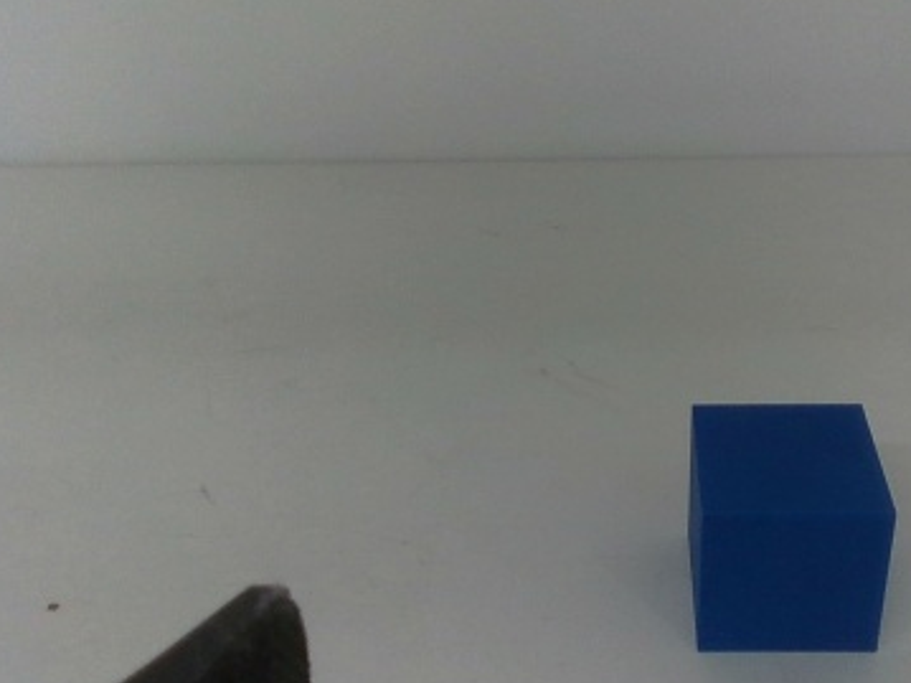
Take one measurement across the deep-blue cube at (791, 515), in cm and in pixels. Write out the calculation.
Actual size ≈ 6.8 cm
Edges: (791, 404), (791, 648)
Size in the image = 648 - 404 = 244 px
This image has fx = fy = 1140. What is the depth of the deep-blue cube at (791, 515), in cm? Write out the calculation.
Distance = focal length · actual size / size in the image = 1140 · 6.8 / 244 = 31.8 cm
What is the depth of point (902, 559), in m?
0.355
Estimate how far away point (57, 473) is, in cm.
40.0
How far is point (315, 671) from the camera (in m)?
0.320
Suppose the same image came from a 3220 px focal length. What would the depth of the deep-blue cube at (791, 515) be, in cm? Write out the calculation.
Distance = focal length · actual size / size in the image = 3220 · 6.8 / 244 = 89.7 cm
